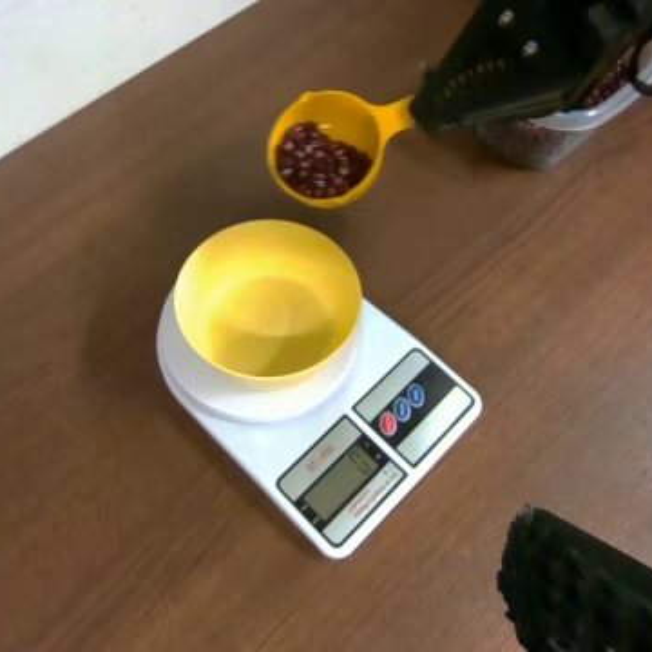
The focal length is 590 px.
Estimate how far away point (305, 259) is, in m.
0.415
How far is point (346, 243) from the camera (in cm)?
49.8
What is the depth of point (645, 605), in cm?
6.7
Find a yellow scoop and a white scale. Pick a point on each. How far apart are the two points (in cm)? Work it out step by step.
Yellow scoop: pixel (359, 124), depth ≈ 33.1 cm
White scale: pixel (339, 441), depth ≈ 39.0 cm
Offset in the image plane ≈ 19.0 cm
Depth offset = 39.0 - 33.1 = 5.9 cm
Total distance = √(offset in the image plane² + depth offset²) = √(19.0² + 5.9²) = 19.9 cm
